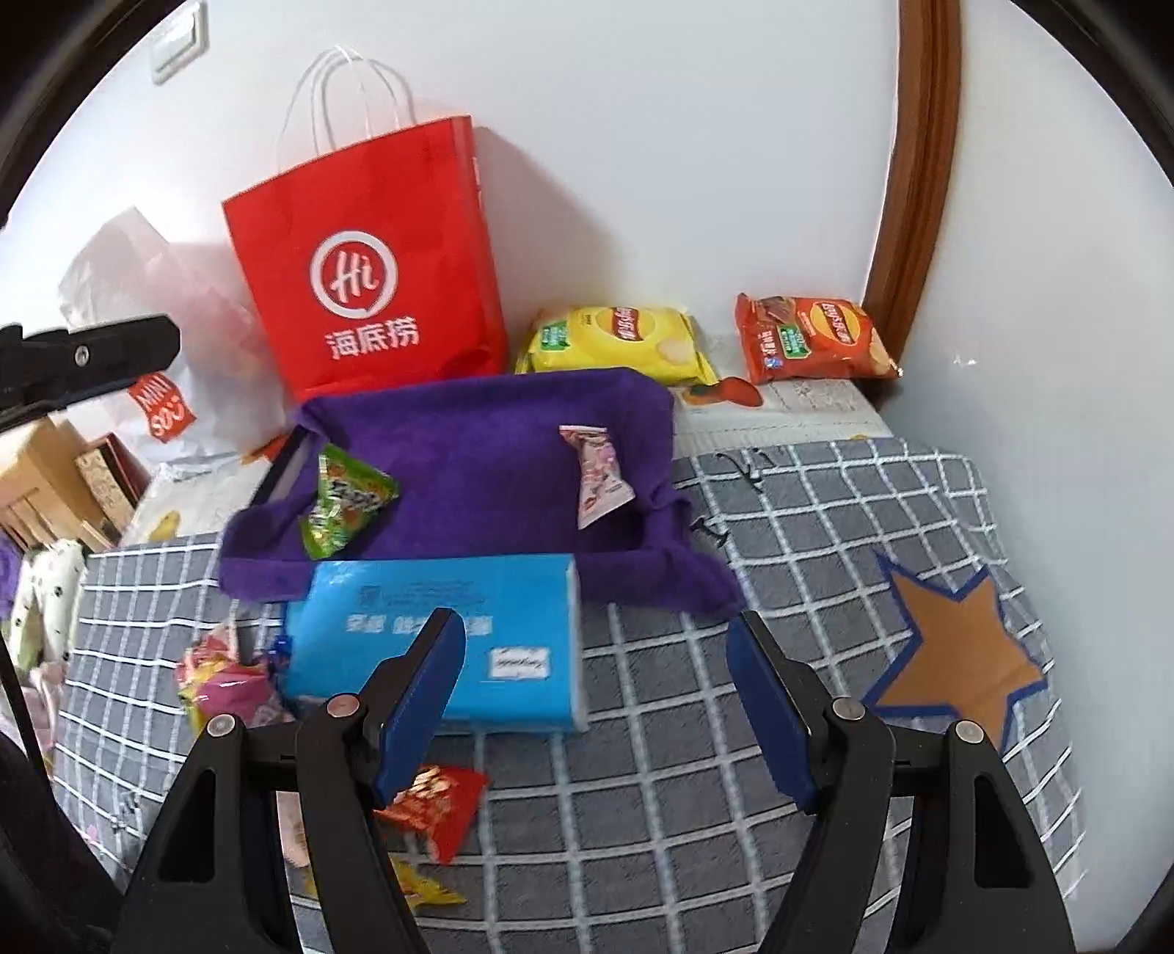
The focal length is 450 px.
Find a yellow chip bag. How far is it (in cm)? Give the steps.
Position in the image: (654, 343)
Edge pixels: (532, 335), (698, 348)
Size in the image = sqrt((698 - 532)**2 + (348 - 335)**2) = 167 px
Actual size ~ 16.2 cm
Depth = focal length * actual size / size in the image = 450 * 16.2 / 167 = 43.7 cm
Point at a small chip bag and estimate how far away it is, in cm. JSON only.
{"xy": [789, 336], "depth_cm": 42.5}
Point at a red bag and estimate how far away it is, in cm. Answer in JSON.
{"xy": [365, 256], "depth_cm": 30.2}
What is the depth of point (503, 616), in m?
0.204
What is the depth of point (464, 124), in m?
0.268
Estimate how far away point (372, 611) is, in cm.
20.6
